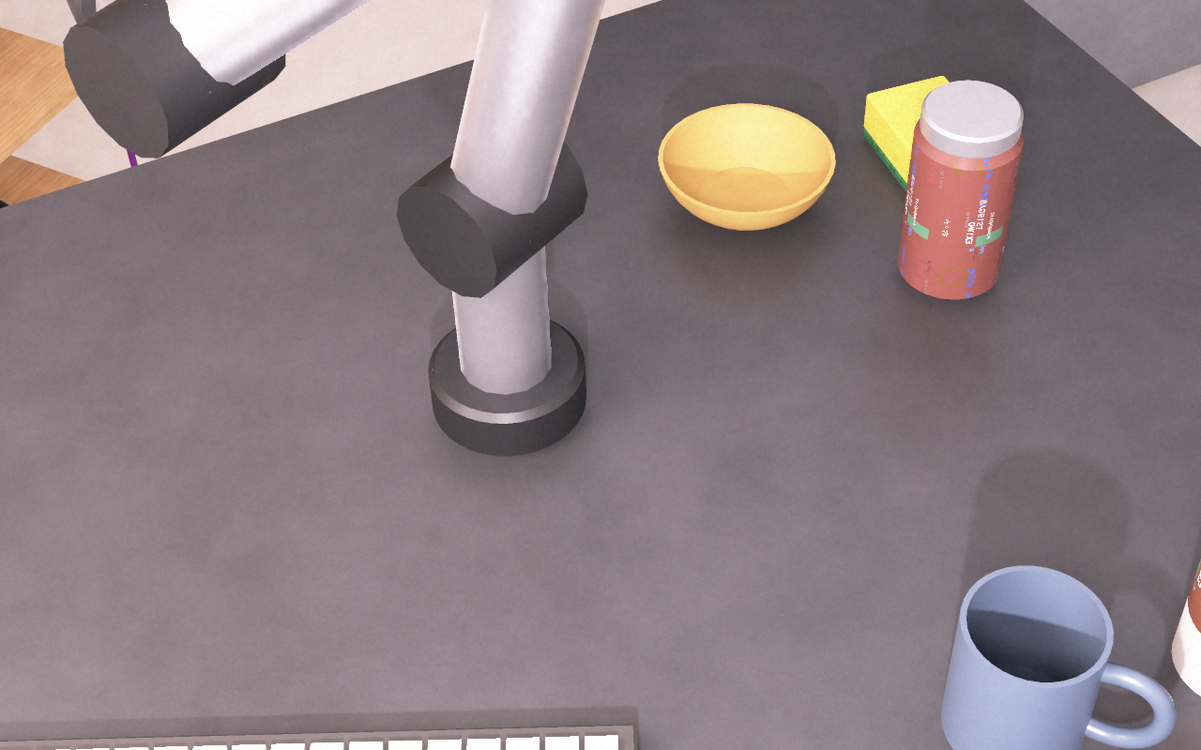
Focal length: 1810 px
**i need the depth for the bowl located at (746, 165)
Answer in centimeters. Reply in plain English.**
Around 119.9 cm.

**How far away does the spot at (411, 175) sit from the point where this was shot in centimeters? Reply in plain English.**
Somewhere near 120.7 cm.

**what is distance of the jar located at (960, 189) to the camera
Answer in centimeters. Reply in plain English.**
Somewhere near 104.1 cm.

